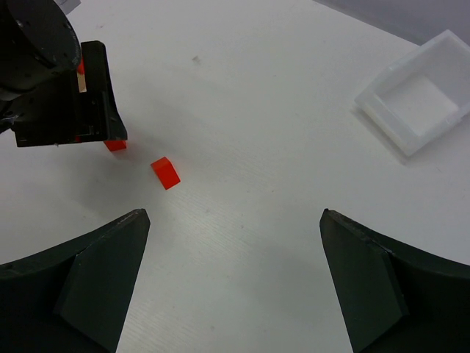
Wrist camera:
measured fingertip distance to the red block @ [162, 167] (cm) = 27.3
